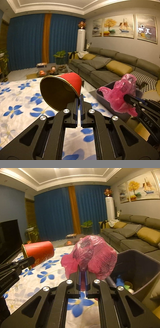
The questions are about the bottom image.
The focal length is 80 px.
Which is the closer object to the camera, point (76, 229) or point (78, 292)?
point (78, 292)

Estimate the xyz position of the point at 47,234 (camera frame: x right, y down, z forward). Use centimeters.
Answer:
(-149.7, -61.5, 318.5)

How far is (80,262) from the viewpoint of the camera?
0.108m

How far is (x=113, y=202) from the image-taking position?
2.581 m

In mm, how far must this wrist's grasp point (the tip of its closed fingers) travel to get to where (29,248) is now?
130

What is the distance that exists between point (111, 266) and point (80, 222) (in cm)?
321.9

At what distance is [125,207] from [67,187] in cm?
250.4

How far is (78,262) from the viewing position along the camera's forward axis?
0.111 meters

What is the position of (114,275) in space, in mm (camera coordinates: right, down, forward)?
(181, 145, 359)

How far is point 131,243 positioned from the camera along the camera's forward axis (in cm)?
112.0

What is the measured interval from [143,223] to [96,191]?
2.489 meters

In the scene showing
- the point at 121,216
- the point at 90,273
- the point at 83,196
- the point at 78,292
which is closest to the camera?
the point at 78,292

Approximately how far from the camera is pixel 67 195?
264.6 cm

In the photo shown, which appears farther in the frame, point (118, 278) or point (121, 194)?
point (121, 194)

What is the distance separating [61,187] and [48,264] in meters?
3.465

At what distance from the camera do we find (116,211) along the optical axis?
2804 mm

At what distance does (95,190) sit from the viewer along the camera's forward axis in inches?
102.68

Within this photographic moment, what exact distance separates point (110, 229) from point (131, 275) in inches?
82.89

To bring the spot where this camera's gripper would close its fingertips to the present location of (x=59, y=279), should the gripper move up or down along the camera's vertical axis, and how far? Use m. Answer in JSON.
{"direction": "down", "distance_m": 0.102}

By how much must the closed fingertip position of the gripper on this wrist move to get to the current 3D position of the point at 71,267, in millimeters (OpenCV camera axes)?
(-20, -3, 0)

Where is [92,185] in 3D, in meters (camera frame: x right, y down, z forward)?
(0.513, -2.799, 2.514)

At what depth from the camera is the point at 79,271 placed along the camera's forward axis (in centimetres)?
9.6

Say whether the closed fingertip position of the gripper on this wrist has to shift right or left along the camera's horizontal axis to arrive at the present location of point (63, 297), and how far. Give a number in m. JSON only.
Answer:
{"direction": "left", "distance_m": 0.020}

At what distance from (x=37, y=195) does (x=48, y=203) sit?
78.8 cm

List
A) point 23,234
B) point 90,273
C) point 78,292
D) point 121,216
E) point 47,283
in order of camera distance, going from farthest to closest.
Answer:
point 121,216, point 23,234, point 47,283, point 90,273, point 78,292

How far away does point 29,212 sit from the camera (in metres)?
2.338
